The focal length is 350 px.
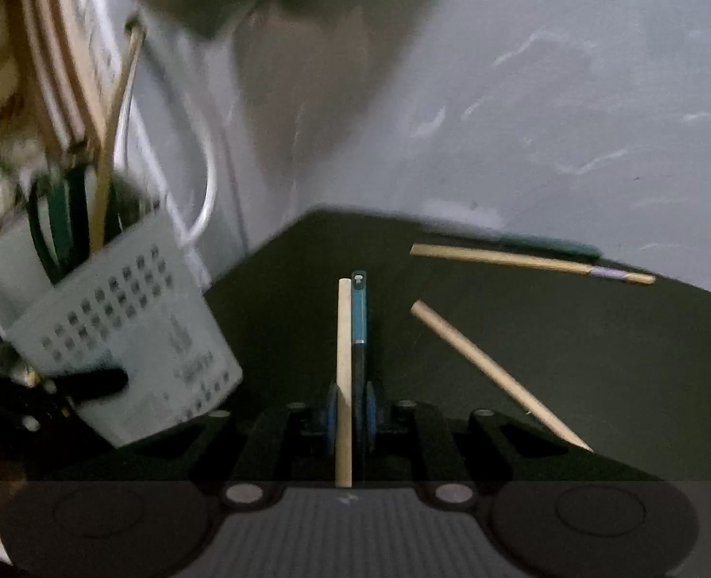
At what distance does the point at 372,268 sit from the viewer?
0.33 metres

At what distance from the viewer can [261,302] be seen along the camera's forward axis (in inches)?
12.71

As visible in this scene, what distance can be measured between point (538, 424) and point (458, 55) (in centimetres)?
29.2

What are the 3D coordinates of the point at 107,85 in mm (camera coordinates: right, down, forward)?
(-380, -318, 385)

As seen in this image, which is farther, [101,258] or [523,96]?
[523,96]

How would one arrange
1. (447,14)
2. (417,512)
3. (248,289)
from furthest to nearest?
(248,289), (447,14), (417,512)

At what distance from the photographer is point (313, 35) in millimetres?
312

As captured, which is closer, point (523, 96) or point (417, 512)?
point (417, 512)

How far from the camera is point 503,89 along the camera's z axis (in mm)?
252

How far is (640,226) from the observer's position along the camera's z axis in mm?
241

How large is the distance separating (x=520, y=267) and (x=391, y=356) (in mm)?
144

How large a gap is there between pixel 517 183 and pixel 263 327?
26.4 centimetres

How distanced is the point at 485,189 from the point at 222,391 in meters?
0.29

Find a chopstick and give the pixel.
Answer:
(345,353)

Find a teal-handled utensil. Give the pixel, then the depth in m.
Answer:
(360, 315), 0.177 m

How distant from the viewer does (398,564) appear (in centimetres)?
3.7

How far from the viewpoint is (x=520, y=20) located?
20.3 centimetres

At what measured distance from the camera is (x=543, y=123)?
0.820ft

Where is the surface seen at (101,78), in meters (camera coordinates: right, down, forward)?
(-0.387, -0.328, 0.373)
